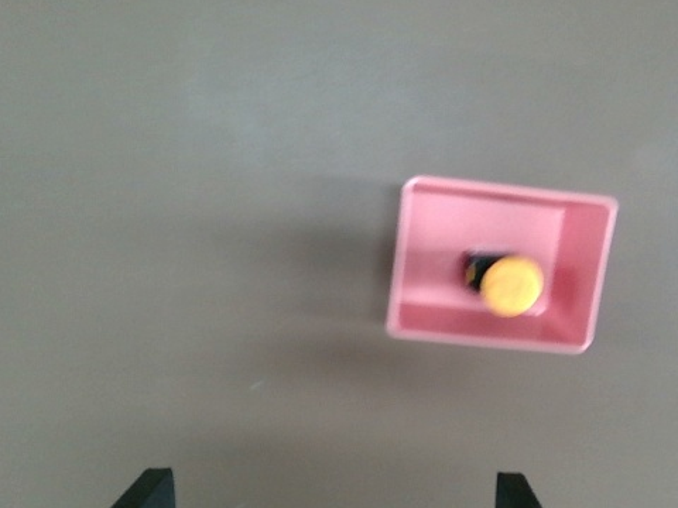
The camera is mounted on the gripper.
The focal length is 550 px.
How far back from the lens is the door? I can't spot any door.
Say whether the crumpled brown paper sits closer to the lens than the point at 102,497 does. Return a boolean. I don't see the crumpled brown paper anywhere in the frame.
